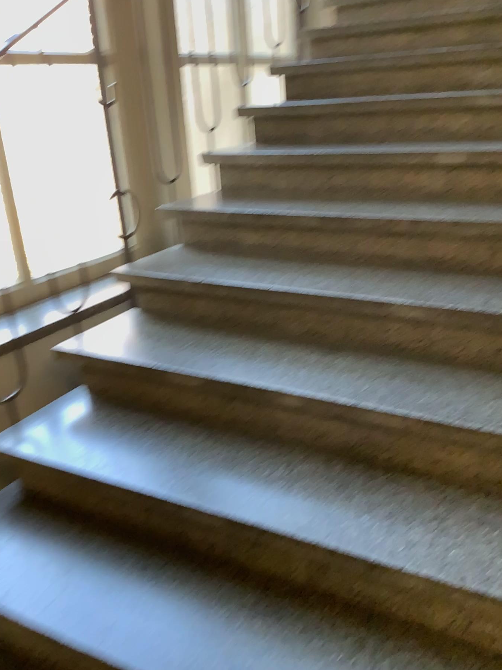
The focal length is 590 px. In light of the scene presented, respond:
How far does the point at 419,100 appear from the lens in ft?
7.83

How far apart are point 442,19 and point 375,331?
180 centimetres

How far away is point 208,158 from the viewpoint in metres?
2.42

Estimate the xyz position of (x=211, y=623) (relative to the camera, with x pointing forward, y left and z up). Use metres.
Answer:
(1.27, 0.08, -0.61)

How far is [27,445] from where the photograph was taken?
1739mm

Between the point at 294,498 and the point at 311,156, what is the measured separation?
1.37 m

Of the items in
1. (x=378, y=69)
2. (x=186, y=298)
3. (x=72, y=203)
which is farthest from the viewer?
(x=378, y=69)

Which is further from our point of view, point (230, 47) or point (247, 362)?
point (230, 47)

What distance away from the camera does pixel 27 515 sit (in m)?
1.64

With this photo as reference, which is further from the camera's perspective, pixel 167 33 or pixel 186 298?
pixel 167 33

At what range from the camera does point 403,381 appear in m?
1.53

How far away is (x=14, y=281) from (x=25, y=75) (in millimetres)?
763

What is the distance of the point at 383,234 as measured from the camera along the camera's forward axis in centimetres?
191

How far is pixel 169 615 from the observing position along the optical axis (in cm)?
129

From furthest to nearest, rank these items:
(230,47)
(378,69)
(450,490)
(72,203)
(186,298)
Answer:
(230,47), (378,69), (72,203), (186,298), (450,490)

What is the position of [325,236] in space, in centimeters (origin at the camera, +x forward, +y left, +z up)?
(201, -25, 33)

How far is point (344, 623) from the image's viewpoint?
125 cm

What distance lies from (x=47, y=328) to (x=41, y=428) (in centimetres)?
47

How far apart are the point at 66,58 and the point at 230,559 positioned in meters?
1.46

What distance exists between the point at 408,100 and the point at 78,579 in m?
2.09

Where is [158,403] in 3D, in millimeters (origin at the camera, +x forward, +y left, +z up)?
(1761, 273, -203)

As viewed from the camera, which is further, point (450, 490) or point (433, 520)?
point (450, 490)

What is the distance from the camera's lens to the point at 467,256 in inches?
71.3
